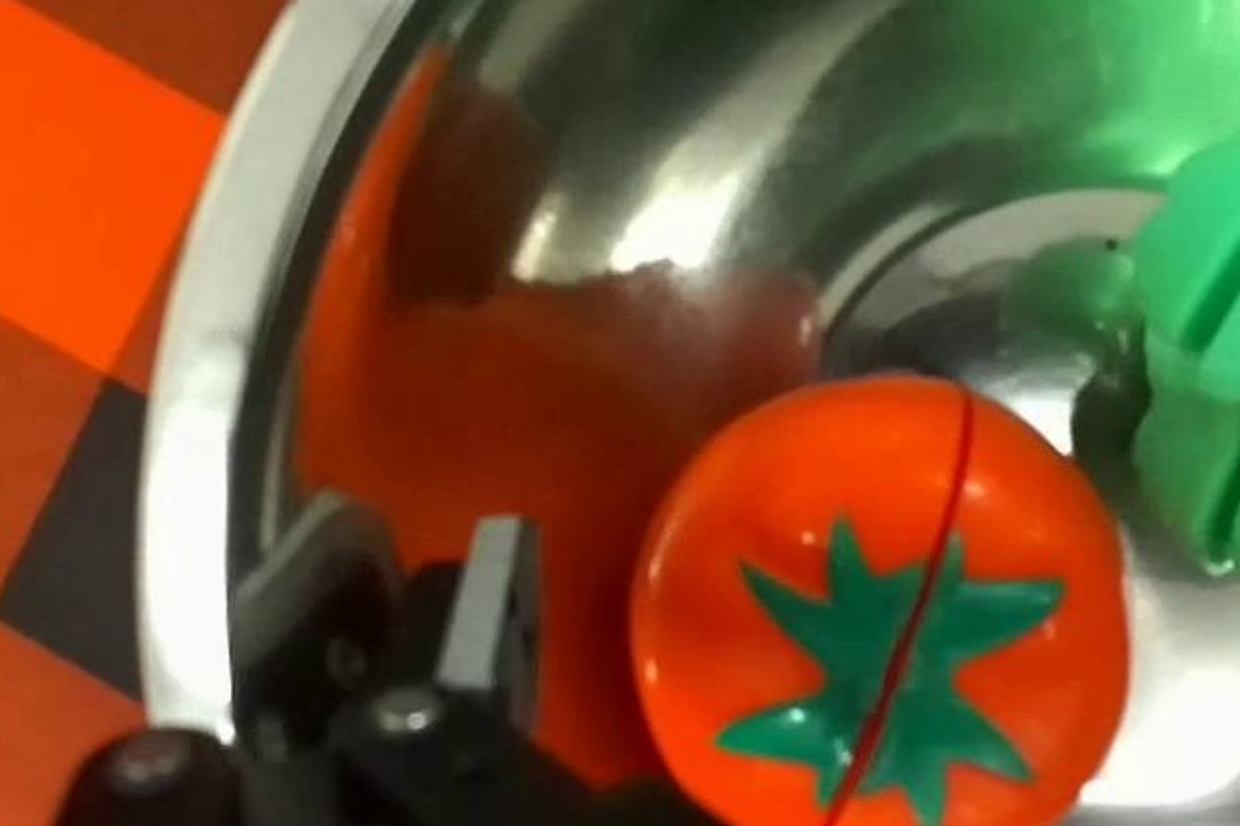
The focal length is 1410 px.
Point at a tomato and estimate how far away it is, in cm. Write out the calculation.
Position in the image: (878, 645)
Opposite edges: (635, 660), (1122, 602)
Apparent size = √((1122 - 635)² + (660 - 602)²) = 490 px
True size ≈ 5.5 cm
Depth = focal length × true size / apparent size = 1410 × 5.5 / 490 = 15.8 cm
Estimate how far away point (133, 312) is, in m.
0.210
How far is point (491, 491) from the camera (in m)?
0.162
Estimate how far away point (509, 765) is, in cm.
10.9
